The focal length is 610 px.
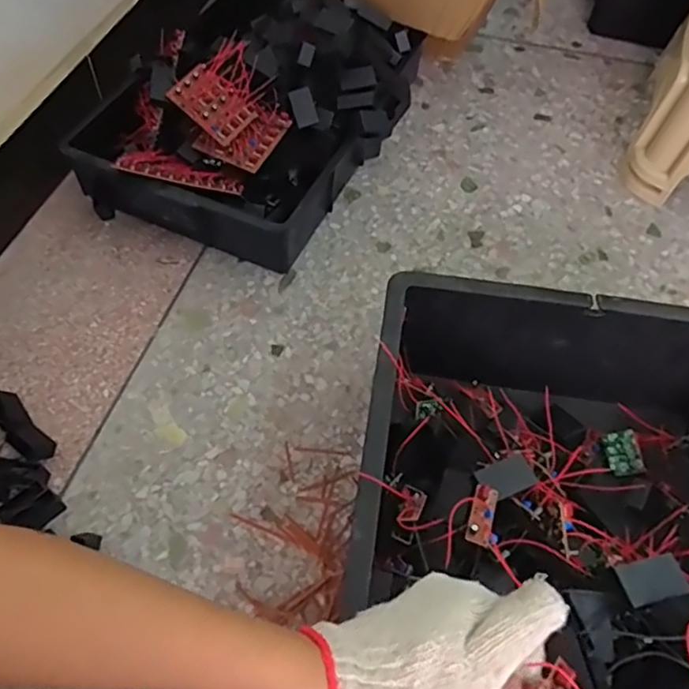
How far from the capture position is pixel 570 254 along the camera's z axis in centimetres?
84.6

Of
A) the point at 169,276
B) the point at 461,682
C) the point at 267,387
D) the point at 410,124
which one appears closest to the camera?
the point at 461,682

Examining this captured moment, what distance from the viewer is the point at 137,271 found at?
0.799 m

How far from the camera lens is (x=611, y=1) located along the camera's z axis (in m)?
1.108

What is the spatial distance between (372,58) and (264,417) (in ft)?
1.731

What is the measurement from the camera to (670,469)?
25.73 inches

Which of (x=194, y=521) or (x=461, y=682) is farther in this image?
(x=194, y=521)

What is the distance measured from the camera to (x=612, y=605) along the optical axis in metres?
0.468

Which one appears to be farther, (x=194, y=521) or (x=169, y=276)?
(x=169, y=276)

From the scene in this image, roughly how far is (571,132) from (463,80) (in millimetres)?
204

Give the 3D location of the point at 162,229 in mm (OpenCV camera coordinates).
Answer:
(-253, -160, 836)

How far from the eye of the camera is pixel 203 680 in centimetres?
28.4

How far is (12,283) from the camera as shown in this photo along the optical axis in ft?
2.551

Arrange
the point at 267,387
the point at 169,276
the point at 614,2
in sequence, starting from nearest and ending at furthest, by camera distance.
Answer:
the point at 267,387, the point at 169,276, the point at 614,2

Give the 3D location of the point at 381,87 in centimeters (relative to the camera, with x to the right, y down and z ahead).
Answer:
(5.3, -36.9, 87.6)

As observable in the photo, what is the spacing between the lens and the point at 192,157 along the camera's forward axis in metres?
0.789

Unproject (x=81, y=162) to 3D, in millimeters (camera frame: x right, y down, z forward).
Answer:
(-337, -234, 767)

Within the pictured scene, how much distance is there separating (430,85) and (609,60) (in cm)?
34.1

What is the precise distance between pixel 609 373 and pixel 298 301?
1.216 feet

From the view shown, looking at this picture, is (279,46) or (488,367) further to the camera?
(279,46)

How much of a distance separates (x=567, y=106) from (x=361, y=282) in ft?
1.718

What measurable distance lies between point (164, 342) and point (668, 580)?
0.561 metres

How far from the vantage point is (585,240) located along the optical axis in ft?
2.839
